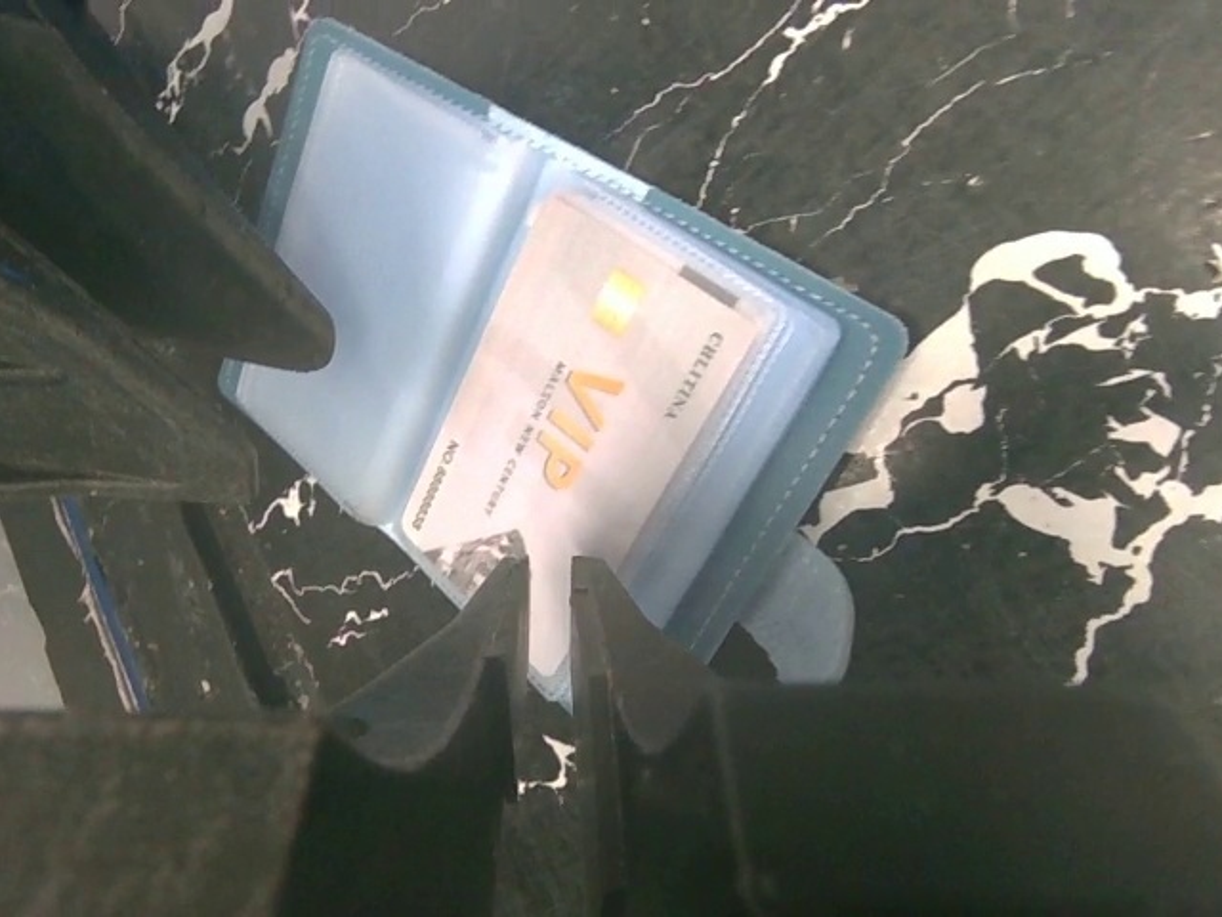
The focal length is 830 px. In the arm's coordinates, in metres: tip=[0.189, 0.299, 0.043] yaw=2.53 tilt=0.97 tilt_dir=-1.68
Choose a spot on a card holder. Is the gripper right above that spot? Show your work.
Card holder: at (419, 182)
Spot straight below the gripper: (576, 565)
Gap right in the picture: about -0.045 m
Gap up in the picture: about 0.080 m
Picture right, in the arm's axes = (cos(yaw), sin(yaw)) = (cos(2.53), sin(2.53)) = (-0.819, 0.574)
Picture up, in the arm's axes = (-sin(yaw), cos(yaw)) = (-0.574, -0.819)
Move = gap right * picture right + gap up * picture up = -0.045 * (-0.819, 0.574) + 0.080 * (-0.574, -0.819) = (-0.009, -0.091) m
Goal = tip + move = (0.189, 0.299) + (-0.009, -0.091) = (0.180, 0.208) m
Length of the move = sqrt((-0.009)^2 + (-0.091)^2) = 0.091 m
Lined up (within 0.02 m)? 0.091 >= 0.02, so no
